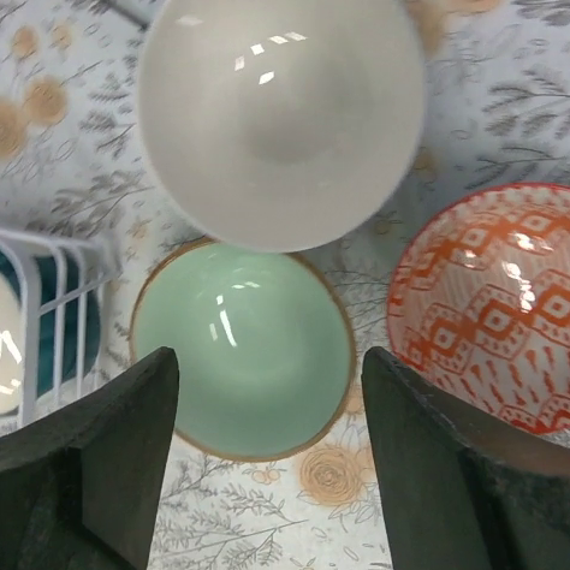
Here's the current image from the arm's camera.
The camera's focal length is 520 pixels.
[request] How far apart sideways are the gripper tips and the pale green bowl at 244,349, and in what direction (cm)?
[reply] left by 1.6
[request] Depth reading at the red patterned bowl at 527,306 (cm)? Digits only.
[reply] 27.5
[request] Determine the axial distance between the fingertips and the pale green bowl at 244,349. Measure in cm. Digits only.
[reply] 9.3
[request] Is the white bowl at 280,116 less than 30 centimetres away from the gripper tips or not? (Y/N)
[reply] Y.
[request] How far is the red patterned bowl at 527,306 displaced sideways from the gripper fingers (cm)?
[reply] right by 13.7
